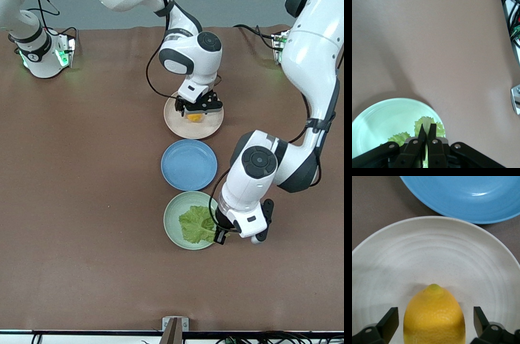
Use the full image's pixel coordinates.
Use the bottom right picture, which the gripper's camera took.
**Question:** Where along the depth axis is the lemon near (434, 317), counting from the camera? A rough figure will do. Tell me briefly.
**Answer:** 117 mm, roughly.

